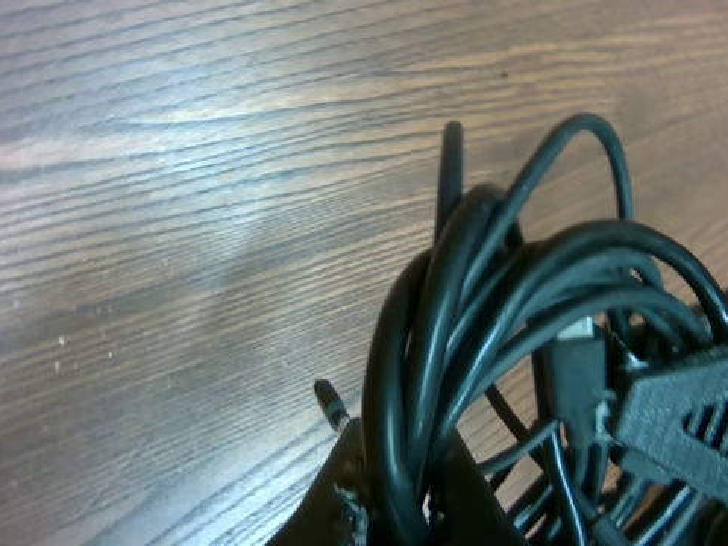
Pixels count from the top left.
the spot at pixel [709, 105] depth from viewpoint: 15 inches.
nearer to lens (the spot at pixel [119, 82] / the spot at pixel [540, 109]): The spot at pixel [119, 82].
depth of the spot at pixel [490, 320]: 3 inches.
